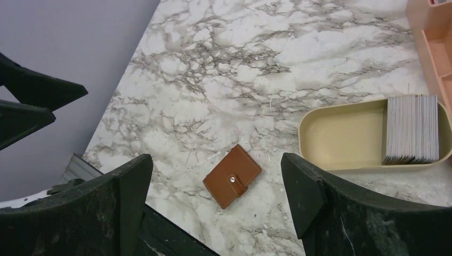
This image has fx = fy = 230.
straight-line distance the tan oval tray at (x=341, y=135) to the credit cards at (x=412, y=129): 10.2 centimetres.
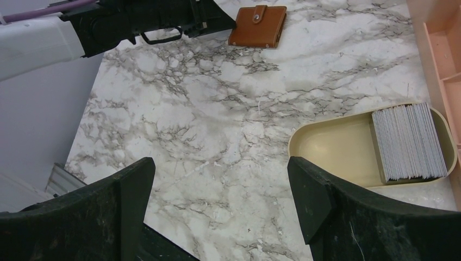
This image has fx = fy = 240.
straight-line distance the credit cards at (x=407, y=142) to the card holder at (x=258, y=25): 31.9 centimetres.
